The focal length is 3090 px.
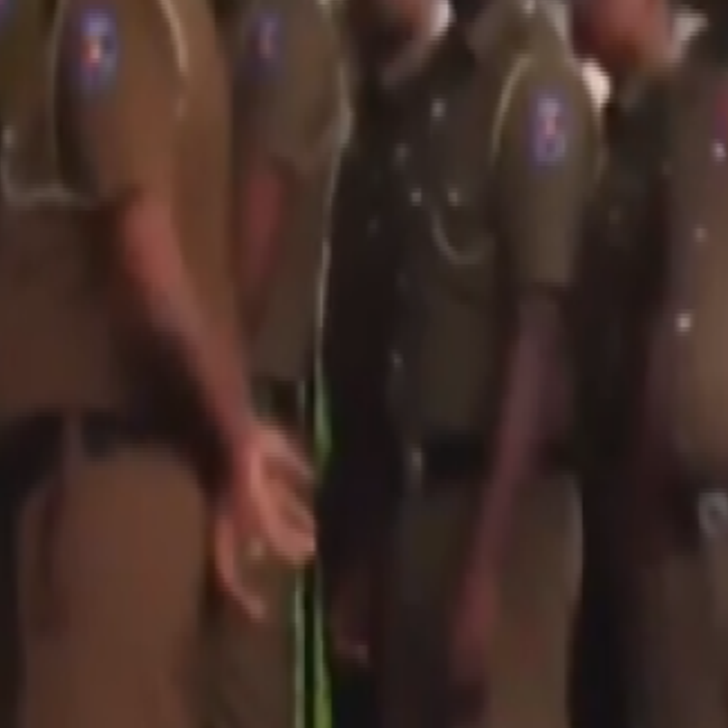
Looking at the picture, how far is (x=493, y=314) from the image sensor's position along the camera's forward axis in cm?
445

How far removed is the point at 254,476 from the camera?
11.7 ft

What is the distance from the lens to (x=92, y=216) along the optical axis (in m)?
3.60

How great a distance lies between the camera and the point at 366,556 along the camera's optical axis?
4886 millimetres

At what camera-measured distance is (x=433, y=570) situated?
4.45 metres

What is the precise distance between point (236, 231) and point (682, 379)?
628 mm

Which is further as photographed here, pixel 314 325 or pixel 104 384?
pixel 314 325

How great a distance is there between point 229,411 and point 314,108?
741 millimetres

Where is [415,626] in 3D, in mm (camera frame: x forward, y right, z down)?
(4471, 75, 379)

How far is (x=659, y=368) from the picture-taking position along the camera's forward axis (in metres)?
4.25

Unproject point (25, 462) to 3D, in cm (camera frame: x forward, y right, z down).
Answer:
(370, -40, 12)

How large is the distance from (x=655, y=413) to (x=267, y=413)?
1.81 ft

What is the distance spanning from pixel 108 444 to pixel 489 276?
3.23 feet

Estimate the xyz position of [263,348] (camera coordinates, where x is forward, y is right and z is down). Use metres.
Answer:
(4.32, -0.14, -0.02)

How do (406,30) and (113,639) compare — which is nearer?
(113,639)

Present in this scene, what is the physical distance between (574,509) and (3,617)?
1000mm

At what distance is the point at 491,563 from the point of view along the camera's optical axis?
4.32m

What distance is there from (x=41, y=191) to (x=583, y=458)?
1.49 m

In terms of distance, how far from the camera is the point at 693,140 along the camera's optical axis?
4.20 meters

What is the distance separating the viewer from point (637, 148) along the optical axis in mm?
4629

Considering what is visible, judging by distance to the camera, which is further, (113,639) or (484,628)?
(484,628)
